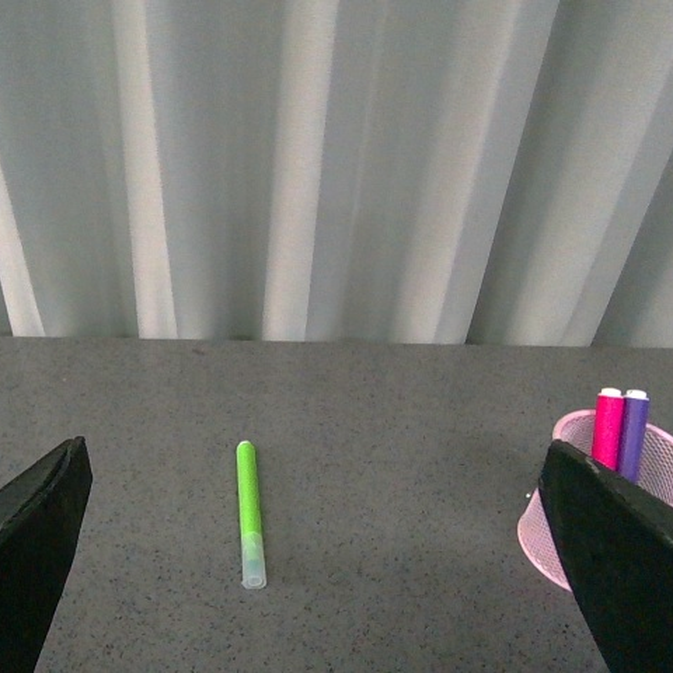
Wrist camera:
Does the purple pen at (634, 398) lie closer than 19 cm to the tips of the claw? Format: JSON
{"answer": false}
